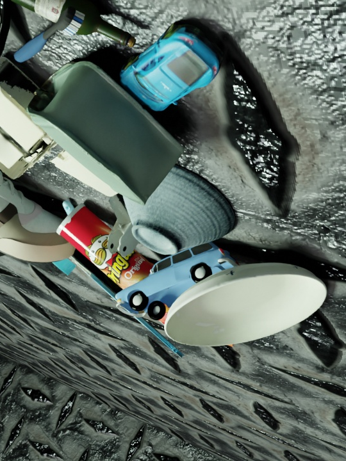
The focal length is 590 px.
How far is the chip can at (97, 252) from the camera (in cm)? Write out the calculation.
Edges: (62, 203), (147, 276)
Real size parallel to the image plane ~ 14.6 cm
Size in pixels = sqrt((147 - 62)**2 + (276 - 203)**2) = 112 px
Distance from the camera = focal length * real size / size in pixels = 590 * 14.6 / 112 = 76.9 cm
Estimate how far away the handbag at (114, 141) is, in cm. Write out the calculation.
Edges: (47, 79), (163, 179)
Real size parallel to the image plane ~ 13.5 cm
Size in pixels = sqrt((163 - 47)**2 + (179 - 79)**2) = 153 px
Distance from the camera = focal length * real size / size in pixels = 590 * 13.5 / 153 = 52.1 cm
